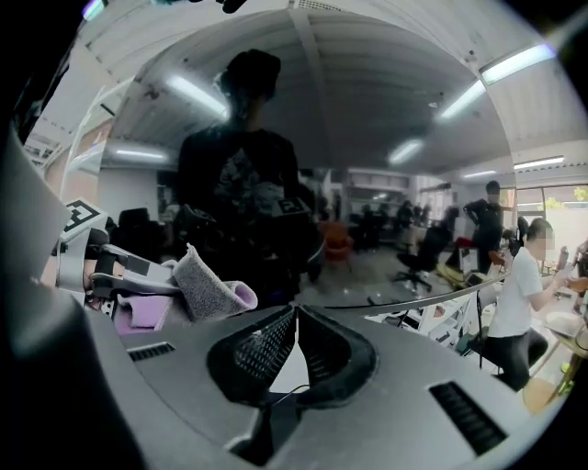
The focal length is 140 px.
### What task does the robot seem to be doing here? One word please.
Wiping

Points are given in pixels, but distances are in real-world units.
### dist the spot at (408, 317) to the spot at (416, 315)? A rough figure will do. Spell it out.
Six centimetres.

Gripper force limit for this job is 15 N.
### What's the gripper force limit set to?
The gripper force limit is 15 N.

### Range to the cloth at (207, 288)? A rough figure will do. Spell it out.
Eleven centimetres.

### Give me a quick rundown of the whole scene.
A black gripper is in the foreground facing a large, dark, glossy surface that reflects a person and the room. Another gripper on the left is by a grey and purple cloth. The room behind has ceiling strip lights, and a person in a white top is sitting on the right.

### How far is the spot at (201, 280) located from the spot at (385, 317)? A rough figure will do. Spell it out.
Ninety-eight centimetres.

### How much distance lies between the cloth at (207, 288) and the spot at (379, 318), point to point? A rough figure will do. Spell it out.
Ninety-five centimetres.

